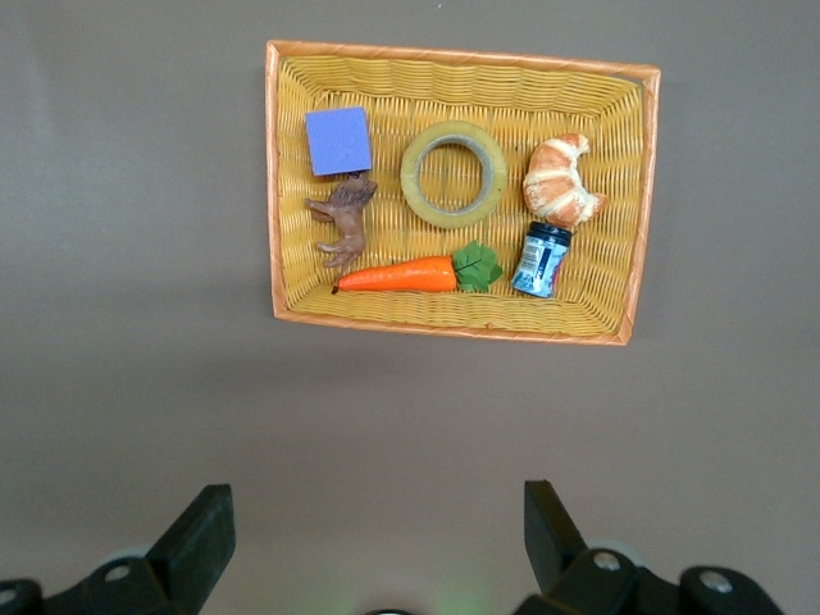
After going 50 cm forward, am I still short of the small can?
nope

From the jaws, how far left or right is the tape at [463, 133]? In centimeters, please.
right by 6.6

how to center the jaws on the small can? left or right, up or down, how much
In centimeters, please.
right by 16.1 and up by 8.8

